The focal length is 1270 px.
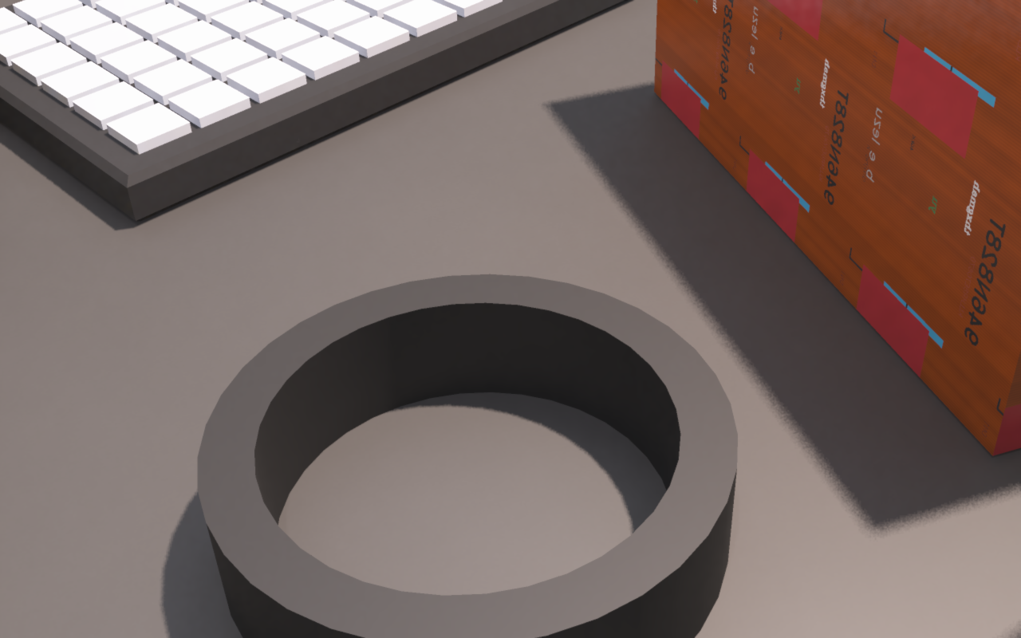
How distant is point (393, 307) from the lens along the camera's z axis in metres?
0.257

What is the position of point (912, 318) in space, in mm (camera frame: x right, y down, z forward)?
(85, 0, 266)

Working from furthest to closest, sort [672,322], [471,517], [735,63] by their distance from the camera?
1. [735,63]
2. [672,322]
3. [471,517]

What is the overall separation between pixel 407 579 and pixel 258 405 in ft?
0.139

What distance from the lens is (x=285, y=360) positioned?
245 millimetres

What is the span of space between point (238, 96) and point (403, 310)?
123 mm

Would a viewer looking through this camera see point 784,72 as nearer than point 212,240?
Yes

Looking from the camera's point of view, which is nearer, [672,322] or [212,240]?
[672,322]

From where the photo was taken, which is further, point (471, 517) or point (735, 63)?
point (735, 63)

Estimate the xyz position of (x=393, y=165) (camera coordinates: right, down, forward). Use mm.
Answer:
(-32, -42, 349)

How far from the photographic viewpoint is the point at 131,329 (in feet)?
0.966

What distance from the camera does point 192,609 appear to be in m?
0.228

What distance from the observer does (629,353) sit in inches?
9.65

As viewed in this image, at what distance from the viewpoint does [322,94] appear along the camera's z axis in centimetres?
35.5

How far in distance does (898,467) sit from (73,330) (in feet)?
0.610

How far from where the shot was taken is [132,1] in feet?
1.324

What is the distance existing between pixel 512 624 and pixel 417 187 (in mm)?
170

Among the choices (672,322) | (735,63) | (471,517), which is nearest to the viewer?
(471,517)

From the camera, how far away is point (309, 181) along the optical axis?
34.4 cm

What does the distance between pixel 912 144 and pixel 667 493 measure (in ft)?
0.302

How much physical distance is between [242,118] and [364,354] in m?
0.116

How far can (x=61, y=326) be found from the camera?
0.297 metres

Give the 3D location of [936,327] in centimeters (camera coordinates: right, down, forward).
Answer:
(8.7, 0.2, 25.8)
